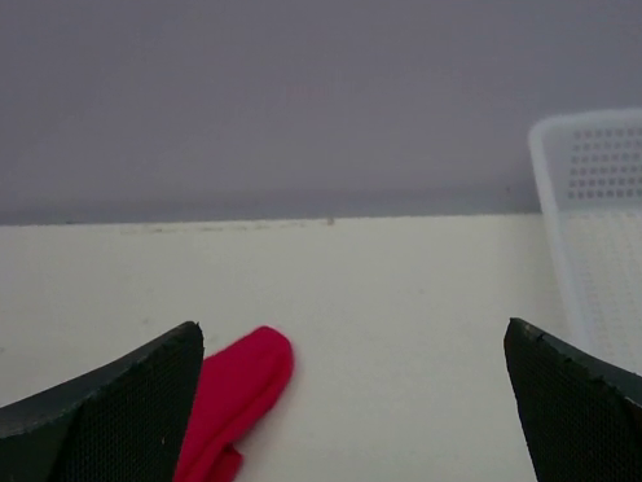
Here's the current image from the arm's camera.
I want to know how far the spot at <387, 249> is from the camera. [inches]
22.7 inches
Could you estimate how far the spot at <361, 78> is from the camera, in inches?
20.9 inches
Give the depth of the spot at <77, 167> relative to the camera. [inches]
26.7 inches
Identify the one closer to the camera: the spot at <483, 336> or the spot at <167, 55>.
the spot at <483, 336>
